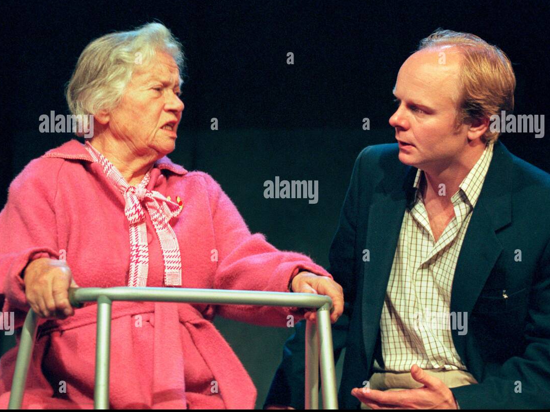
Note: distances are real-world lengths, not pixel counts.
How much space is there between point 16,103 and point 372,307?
4.67 ft

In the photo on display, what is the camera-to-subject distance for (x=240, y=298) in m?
1.85

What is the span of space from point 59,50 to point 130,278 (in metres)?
1.14

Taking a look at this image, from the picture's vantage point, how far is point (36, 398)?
77.7 inches

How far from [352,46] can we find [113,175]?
1.17 meters

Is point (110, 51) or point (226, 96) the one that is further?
point (226, 96)

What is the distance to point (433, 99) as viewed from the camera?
7.96 ft

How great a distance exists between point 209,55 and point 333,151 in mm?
563

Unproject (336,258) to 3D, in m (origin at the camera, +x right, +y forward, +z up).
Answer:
(0.18, 2.61, -0.16)

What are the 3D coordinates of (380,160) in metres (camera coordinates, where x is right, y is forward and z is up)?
(0.32, 2.64, 0.14)

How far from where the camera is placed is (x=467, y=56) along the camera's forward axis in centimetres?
248

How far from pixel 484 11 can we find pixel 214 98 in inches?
38.2

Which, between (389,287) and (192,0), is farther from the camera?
(192,0)

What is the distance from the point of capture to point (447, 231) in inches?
95.7

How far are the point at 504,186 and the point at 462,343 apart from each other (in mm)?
449

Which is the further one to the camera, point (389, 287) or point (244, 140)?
point (244, 140)

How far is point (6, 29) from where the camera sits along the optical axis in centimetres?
291

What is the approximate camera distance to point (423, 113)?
8.00 ft

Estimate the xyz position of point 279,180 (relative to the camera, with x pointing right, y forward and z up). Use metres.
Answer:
(0.02, 3.18, 0.09)

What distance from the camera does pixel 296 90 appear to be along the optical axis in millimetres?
3116

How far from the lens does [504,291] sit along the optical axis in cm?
234
